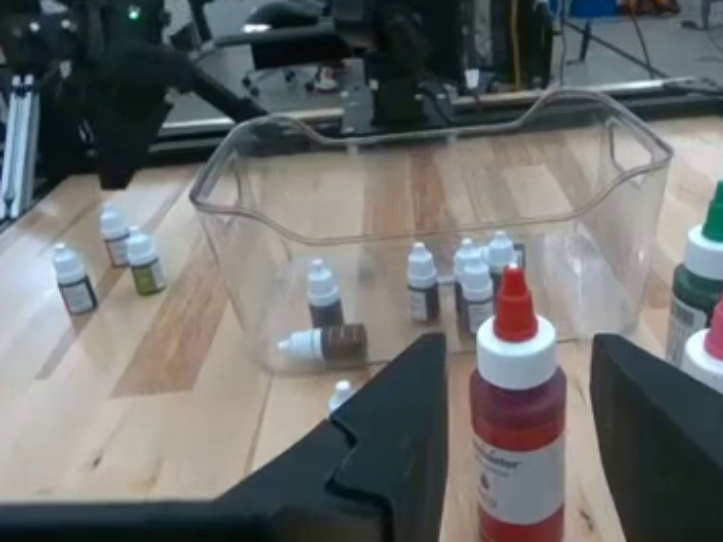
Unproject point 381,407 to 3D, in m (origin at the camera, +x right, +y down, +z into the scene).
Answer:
(0.003, 0.016, 0.079)

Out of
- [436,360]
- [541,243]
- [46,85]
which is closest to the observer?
[436,360]

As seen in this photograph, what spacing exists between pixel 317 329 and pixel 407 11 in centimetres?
42.4

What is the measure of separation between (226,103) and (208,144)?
0.05 metres

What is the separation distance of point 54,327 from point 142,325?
0.200ft

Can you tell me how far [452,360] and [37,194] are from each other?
0.52 meters

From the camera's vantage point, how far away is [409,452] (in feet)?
0.23

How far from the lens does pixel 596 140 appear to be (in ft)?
1.37

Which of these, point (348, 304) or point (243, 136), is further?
point (243, 136)

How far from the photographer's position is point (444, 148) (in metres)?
0.41

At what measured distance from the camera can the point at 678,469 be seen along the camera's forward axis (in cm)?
6.9

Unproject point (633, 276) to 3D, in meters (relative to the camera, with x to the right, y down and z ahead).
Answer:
(0.153, 0.003, 0.357)

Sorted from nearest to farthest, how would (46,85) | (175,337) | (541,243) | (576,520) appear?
1. (576,520)
2. (541,243)
3. (175,337)
4. (46,85)

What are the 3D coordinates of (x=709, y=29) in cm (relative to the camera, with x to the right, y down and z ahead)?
(184.8, -128.5, 326.5)

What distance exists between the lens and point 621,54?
9.415 feet

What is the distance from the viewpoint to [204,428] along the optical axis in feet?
1.17

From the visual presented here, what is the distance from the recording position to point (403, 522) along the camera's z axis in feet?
0.23

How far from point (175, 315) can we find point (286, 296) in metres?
0.14

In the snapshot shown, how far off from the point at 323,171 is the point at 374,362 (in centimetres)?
12.4

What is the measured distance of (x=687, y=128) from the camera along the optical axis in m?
0.67

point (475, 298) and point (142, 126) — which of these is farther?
point (142, 126)

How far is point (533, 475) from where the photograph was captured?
235mm

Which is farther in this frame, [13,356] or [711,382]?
[13,356]
